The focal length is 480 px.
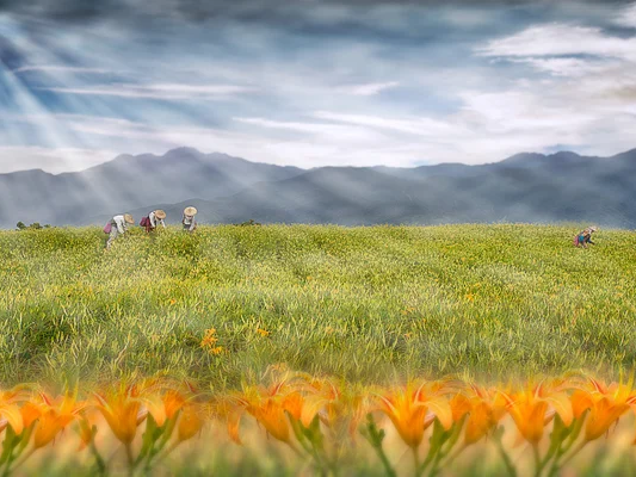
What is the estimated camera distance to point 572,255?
15161 mm

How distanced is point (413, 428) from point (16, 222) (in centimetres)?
2617

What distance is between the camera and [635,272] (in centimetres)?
1220

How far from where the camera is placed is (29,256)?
14206 mm

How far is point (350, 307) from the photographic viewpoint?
492cm

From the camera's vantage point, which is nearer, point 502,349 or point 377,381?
point 377,381

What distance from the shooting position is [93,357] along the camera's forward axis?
2832 mm

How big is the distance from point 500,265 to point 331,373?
11208 millimetres

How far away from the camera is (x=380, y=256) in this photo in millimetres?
13653

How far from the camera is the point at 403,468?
44.4 inches

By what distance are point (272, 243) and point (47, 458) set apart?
48.5 ft

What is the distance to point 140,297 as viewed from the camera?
16.4 ft

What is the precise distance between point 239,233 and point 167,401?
53.8ft

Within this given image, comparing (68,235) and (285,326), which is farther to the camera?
(68,235)

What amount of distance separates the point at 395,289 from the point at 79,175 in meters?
8.45

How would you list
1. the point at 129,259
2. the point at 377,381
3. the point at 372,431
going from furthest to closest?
the point at 129,259 > the point at 377,381 > the point at 372,431

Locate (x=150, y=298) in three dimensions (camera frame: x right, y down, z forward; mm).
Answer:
(-1736, 627, 4933)

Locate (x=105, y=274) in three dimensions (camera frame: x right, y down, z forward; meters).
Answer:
(-4.61, 0.79, 10.30)

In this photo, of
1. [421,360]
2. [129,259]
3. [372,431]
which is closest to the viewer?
[372,431]

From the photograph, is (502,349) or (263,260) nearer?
(502,349)

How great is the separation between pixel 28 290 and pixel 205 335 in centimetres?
394

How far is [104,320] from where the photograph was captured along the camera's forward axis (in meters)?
4.08

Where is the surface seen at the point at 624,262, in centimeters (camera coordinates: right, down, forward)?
(899, 72, 1419)
